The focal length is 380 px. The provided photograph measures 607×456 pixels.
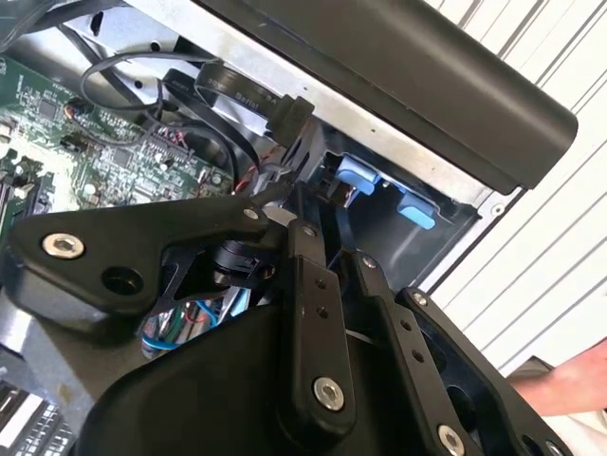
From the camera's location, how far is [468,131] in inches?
5.25

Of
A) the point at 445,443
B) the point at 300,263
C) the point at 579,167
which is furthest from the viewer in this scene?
the point at 579,167

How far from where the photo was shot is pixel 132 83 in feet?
0.913

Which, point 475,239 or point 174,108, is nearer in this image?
point 475,239

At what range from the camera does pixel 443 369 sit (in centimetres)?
10.4

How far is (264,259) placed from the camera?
111mm

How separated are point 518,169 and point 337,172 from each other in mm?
68

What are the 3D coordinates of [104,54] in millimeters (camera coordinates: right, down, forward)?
(-142, -124, 268)

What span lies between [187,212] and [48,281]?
0.040m

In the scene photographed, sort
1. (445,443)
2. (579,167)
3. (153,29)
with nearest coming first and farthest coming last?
(445,443), (153,29), (579,167)

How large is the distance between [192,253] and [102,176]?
25.0 centimetres

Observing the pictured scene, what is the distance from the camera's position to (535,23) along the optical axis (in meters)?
0.259

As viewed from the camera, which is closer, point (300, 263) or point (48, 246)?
point (48, 246)

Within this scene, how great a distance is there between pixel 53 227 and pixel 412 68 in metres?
0.113

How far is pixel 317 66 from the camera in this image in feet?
0.407

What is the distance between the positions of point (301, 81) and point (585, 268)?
37.2cm

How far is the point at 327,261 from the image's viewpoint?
134 millimetres

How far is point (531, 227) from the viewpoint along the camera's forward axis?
1.111 ft

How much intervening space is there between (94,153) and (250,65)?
0.221 meters

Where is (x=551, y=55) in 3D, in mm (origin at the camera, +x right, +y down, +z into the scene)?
(181, -124, 269)

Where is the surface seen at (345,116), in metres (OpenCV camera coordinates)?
(0.015, -0.039, 0.132)

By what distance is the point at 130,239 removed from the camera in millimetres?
79

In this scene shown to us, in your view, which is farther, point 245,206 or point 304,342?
point 245,206
